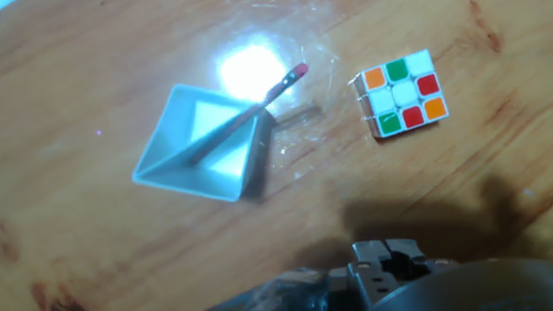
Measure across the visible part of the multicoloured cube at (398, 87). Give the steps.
Actual span ≈ 5.4 cm
Opposite edges: (390, 62), (411, 128)
Span in the image = sqrt((411 - 390)^2 + (128 - 62)^2) = 69 px
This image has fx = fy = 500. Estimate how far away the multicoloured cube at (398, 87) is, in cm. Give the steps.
Depth = focal length * actual span / span in the image = 500 * 5.4 / 69 = 39.1 cm
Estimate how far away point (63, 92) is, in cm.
44.5
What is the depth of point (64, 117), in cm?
44.5
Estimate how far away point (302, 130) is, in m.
0.444
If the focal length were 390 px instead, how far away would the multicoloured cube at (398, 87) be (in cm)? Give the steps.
Depth = focal length * actual span / span in the image = 390 * 5.4 / 69 = 30.5 cm
